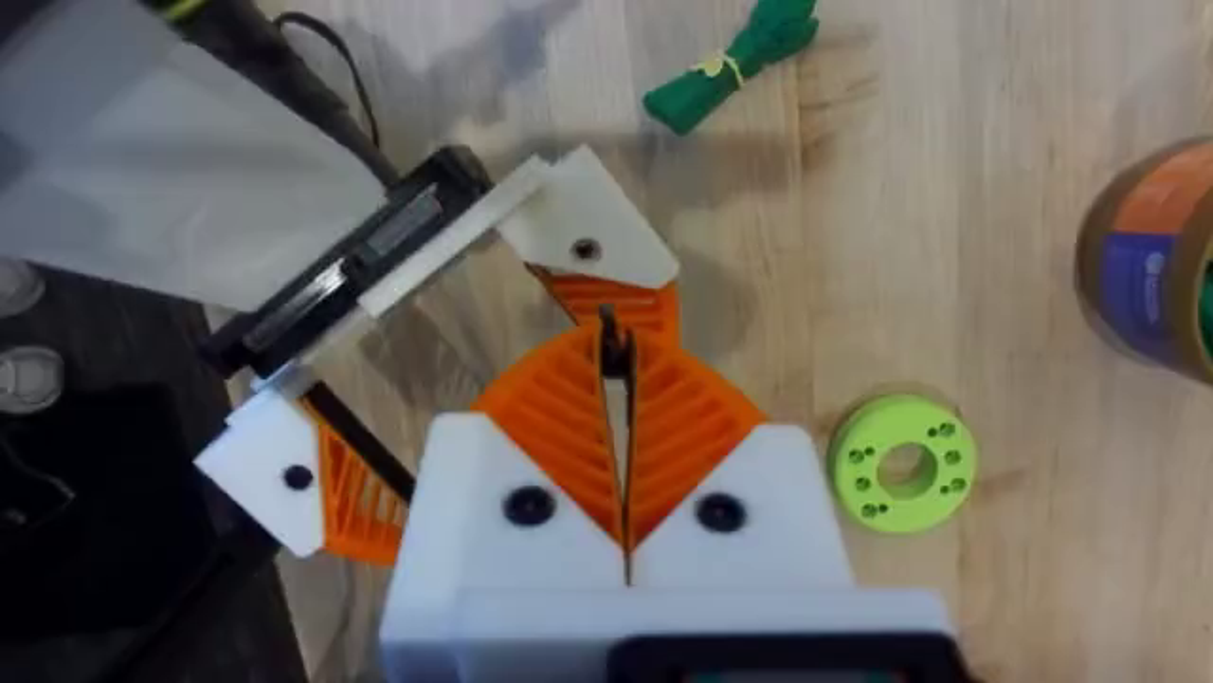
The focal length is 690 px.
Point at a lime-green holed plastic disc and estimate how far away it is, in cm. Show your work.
Pixel: (895, 420)
Edge pixels: (831, 463), (975, 463)
Span in the image = 975 − 831 = 144 px
True span ≈ 8.9 cm
Distance = focal length × true span ÷ span in the image = 690 × 8.9 ÷ 144 = 42.6 cm
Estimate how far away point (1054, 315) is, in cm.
42.7
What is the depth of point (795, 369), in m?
0.430
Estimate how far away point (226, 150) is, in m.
0.157
